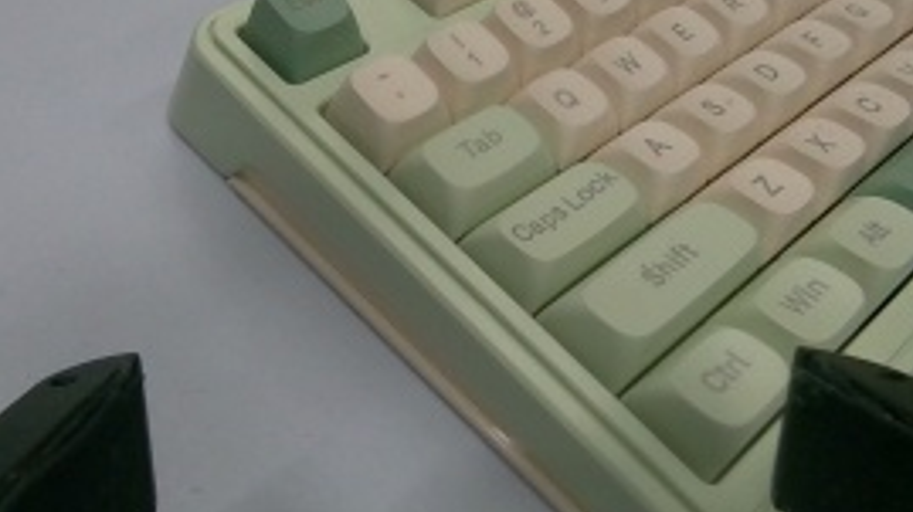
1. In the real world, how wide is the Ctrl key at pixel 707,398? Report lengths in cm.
1.6 centimeters
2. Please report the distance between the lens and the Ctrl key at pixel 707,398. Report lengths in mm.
110 millimeters
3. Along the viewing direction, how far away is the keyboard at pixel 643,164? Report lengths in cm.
13.4 centimeters
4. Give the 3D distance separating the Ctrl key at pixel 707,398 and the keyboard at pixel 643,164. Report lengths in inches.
1.9 inches
